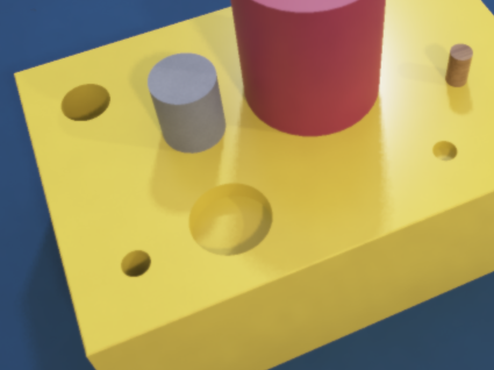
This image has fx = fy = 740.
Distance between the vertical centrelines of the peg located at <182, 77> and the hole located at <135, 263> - 57 mm
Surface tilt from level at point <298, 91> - 90 degrees
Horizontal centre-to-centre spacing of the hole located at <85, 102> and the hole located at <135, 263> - 74 mm
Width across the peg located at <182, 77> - 23 mm
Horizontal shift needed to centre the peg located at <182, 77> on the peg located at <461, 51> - 101 mm
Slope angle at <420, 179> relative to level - 0 degrees
